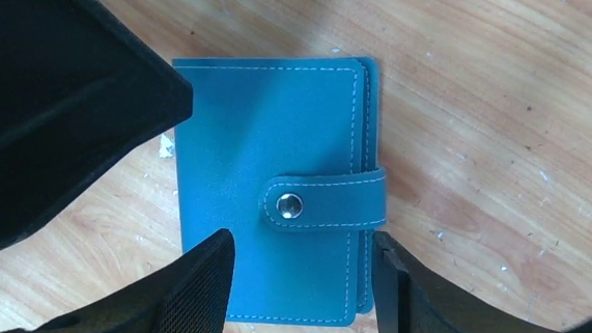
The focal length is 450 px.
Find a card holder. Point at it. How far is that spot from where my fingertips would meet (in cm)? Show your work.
Where the fingertips would meet: pixel (302, 243), depth ≈ 14.9 cm
Card holder: pixel (280, 171), depth ≈ 16.6 cm
Forward = object depth - fingertip depth = 16.6 - 14.9 = 1.7 cm
Right of the fingertips ≈ -0.9 cm
Down from the fingertips ≈ -2.4 cm
Straight-line distance = √(forward² + right² + down²) = √(1.7² + (-0.9)² + (-2.4)²) = 3.1 cm
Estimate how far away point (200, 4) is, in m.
0.175
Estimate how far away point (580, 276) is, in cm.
17.9
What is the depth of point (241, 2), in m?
0.172
